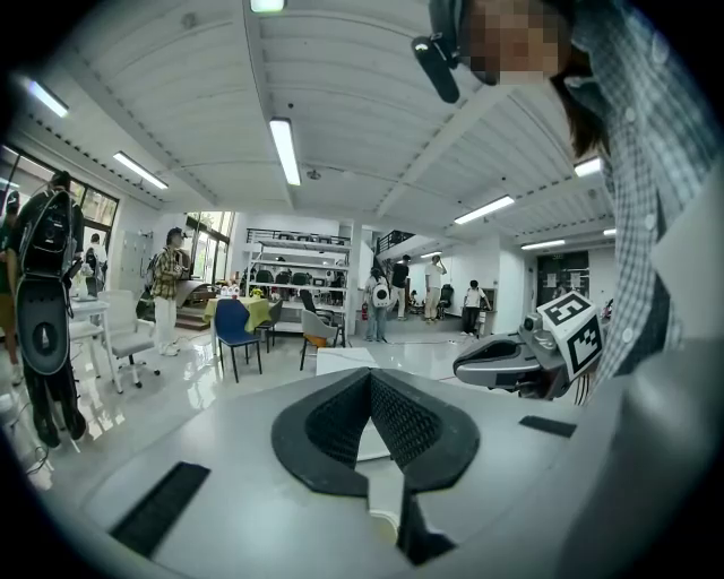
Point (464, 200) is less than 4 feet from camera, true? Write 1 for yes and 0 for no. 0
Depth reading at point (376, 182)? around 8.9 feet
Checking: how far is point (518, 278) from my camera right now? around 13.5 feet
How far off is point (489, 296) from whoever took this picture? around 13.7 feet
depth from camera for point (497, 302) around 12.8 feet
